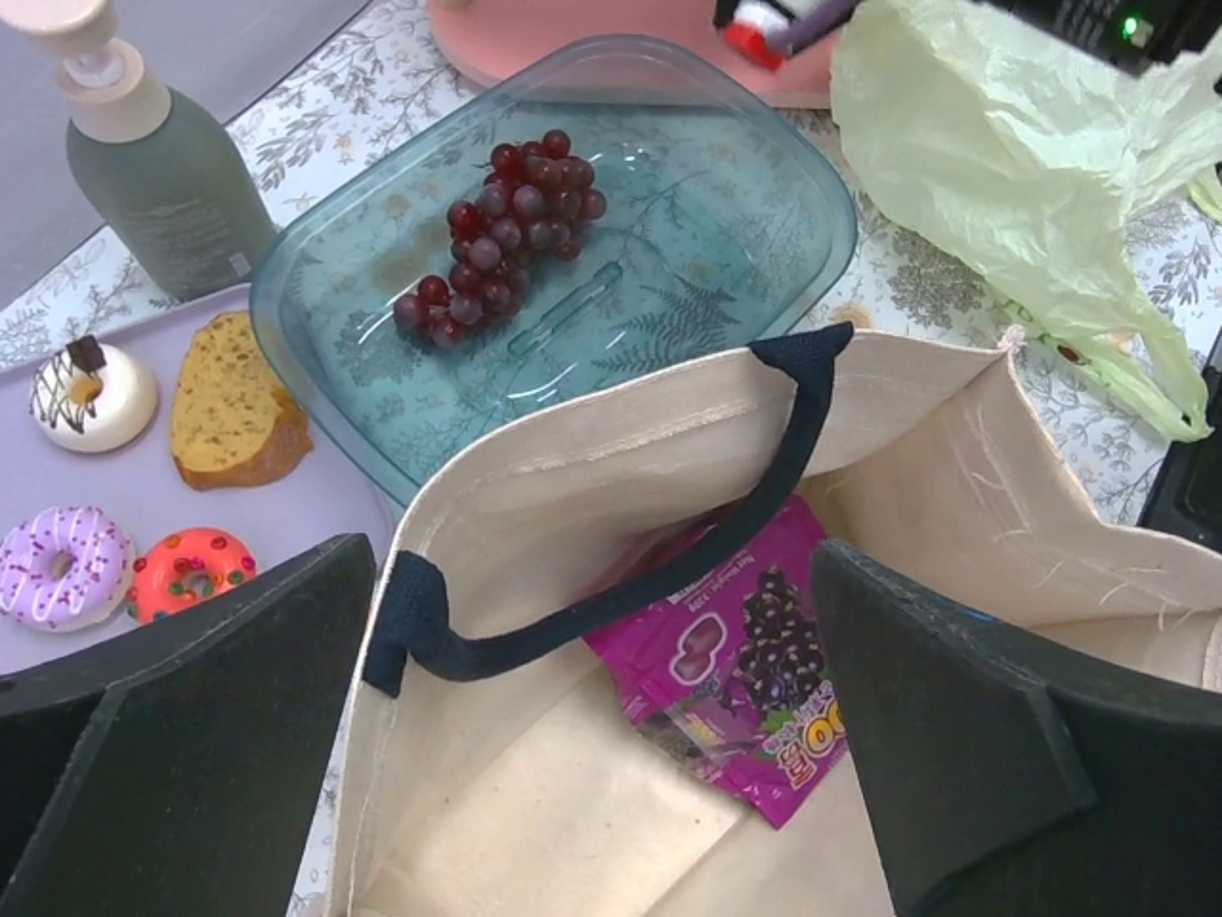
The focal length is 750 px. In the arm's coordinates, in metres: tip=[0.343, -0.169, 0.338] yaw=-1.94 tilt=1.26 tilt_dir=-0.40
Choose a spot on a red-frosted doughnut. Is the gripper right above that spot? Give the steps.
Red-frosted doughnut: at (193, 564)
Spot straight below the gripper: (541, 696)
Offset right in the picture ≈ -0.197 m
Offset up in the picture ≈ 0.064 m
Picture right, in the arm's axes = (cos(yaw), sin(yaw)) = (cos(-1.94), sin(-1.94)) = (-0.361, -0.933)
Picture up, in the arm's axes = (-sin(yaw), cos(yaw)) = (0.933, -0.361)
Move = offset right * picture right + offset up * picture up = -0.197 * (-0.361, -0.933) + 0.064 * (0.933, -0.361) = (0.131, 0.161) m
Goal = tip + move = (0.343, -0.169) + (0.131, 0.161) = (0.474, -0.008) m
Length of the move = sqrt(0.131^2 + 0.161^2) = 0.208 m
Lined up (within 0.02 m)? 0.208 >= 0.02, so no
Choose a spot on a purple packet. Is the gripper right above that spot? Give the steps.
Purple packet: at (718, 669)
Spot straight below the gripper: (541, 696)
Offset right in the picture ≈ 0.090 m
Offset up in the picture ≈ 0.008 m
Picture right, in the arm's axes = (cos(yaw), sin(yaw)) = (cos(-1.94), sin(-1.94)) = (-0.361, -0.933)
Picture up, in the arm's axes = (-sin(yaw), cos(yaw)) = (0.933, -0.361)
Move = offset right * picture right + offset up * picture up = 0.090 * (-0.361, -0.933) + 0.008 * (0.933, -0.361) = (-0.025, -0.087) m
Goal = tip + move = (0.343, -0.169) + (-0.025, -0.087) = (0.318, -0.256) m
Length of the move = sqrt((-0.025)^2 + (-0.087)^2) = 0.091 m
Lined up (within 0.02 m)? 0.091 >= 0.02, so no
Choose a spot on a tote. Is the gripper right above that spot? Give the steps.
Tote: at (503, 791)
Spot straight below the gripper: (541, 696)
Offset right in the picture ≈ -0.021 m
Offset up in the picture ≈ -0.052 m
Picture right, in the arm's axes = (cos(yaw), sin(yaw)) = (cos(-1.94), sin(-1.94)) = (-0.361, -0.933)
Picture up, in the arm's axes = (-sin(yaw), cos(yaw)) = (0.933, -0.361)
Move = offset right * picture right + offset up * picture up = -0.021 * (-0.361, -0.933) + (-0.052) * (0.933, -0.361) = (-0.041, 0.038) m
Goal = tip + move = (0.343, -0.169) + (-0.041, 0.038) = (0.302, -0.131) m
Length of the move = sqrt((-0.041)^2 + 0.038^2) = 0.056 m
Lined up (within 0.02 m)? 0.056 >= 0.02, so no
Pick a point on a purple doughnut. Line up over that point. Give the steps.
Purple doughnut: at (65, 562)
Spot straight below the gripper: (541, 696)
Offset right in the picture ≈ -0.274 m
Offset up in the picture ≈ 0.067 m
Picture right, in the arm's axes = (cos(yaw), sin(yaw)) = (cos(-1.94), sin(-1.94)) = (-0.361, -0.933)
Picture up, in the arm's axes = (-sin(yaw), cos(yaw)) = (0.933, -0.361)
Move = offset right * picture right + offset up * picture up = -0.274 * (-0.361, -0.933) + 0.067 * (0.933, -0.361) = (0.161, 0.231) m
Goal = tip + move = (0.343, -0.169) + (0.161, 0.231) = (0.504, 0.062) m
Length of the move = sqrt(0.161^2 + 0.231^2) = 0.282 m
Already lined up (within 0.02 m)? 0.282 >= 0.02, so no
